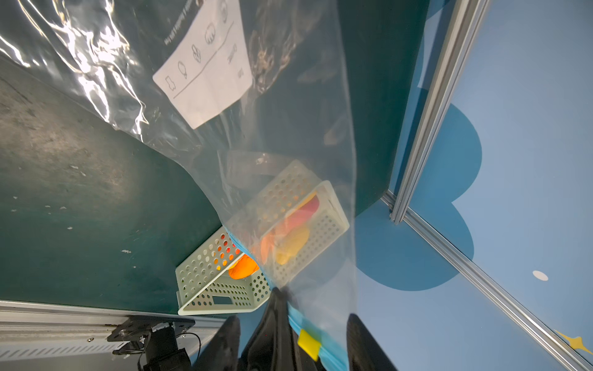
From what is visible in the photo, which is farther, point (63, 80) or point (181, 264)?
point (181, 264)

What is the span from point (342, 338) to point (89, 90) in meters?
0.270

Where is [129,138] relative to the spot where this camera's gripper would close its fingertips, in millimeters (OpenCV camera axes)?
(-176, -114, 129)

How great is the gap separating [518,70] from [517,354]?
0.627 metres

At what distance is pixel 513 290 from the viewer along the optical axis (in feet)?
1.741

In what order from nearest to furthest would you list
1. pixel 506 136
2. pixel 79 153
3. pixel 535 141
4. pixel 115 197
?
pixel 79 153
pixel 115 197
pixel 535 141
pixel 506 136

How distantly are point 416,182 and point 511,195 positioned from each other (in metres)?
0.183

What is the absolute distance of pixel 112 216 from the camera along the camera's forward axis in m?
0.273

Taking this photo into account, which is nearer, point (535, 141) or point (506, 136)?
point (535, 141)

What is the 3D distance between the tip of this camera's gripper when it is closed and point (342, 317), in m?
0.043

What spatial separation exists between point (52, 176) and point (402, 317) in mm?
771

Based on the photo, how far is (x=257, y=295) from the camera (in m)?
0.538

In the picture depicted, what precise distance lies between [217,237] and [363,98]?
0.353m

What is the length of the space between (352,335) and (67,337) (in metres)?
0.549

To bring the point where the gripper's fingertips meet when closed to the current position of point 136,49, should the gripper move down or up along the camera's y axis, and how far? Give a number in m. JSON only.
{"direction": "up", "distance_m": 0.174}

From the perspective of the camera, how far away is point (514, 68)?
28.6cm

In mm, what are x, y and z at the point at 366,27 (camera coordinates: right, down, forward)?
(103, -223, 286)

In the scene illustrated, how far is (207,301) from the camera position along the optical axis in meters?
0.405

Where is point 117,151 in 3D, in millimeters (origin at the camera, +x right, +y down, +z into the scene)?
(-191, -51, 227)

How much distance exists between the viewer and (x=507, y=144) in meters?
0.351

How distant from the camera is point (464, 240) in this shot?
569 mm

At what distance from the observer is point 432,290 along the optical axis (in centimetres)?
61.0

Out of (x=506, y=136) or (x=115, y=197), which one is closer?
(x=115, y=197)

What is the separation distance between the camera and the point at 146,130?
227 millimetres

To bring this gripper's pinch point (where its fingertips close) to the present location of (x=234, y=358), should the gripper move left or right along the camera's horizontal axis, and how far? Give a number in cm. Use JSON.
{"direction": "left", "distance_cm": 1.9}

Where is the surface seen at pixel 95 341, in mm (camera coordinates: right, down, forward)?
(-403, 267, 421)

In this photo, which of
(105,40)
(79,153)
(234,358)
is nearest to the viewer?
(234,358)
